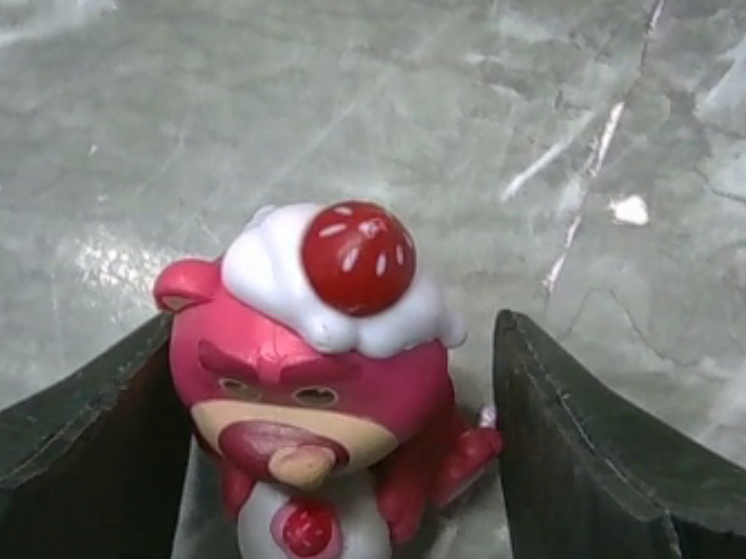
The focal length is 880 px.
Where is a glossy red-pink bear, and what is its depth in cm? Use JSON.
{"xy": [310, 335], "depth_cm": 9.9}
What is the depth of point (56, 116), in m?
0.179
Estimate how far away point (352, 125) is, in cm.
17.1
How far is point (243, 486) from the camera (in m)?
0.121
